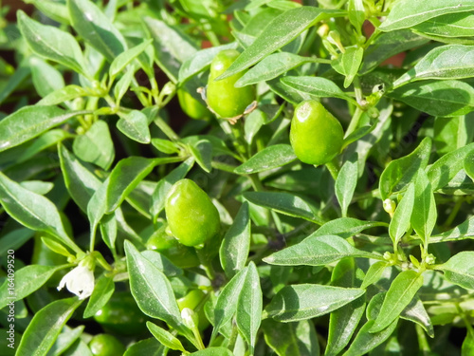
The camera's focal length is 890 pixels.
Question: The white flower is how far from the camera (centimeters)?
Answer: Its depth is about 32.9 cm.

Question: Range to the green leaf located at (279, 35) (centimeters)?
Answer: That's 30.2 cm.

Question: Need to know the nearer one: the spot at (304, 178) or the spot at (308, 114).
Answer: The spot at (308, 114) is nearer the lens.

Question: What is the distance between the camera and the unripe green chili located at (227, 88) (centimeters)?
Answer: Depth: 32.9 cm.

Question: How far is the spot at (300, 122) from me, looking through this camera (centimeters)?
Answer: Somewhere near 30.1 cm.

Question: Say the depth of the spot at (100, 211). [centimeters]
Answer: Close to 34.1 cm.

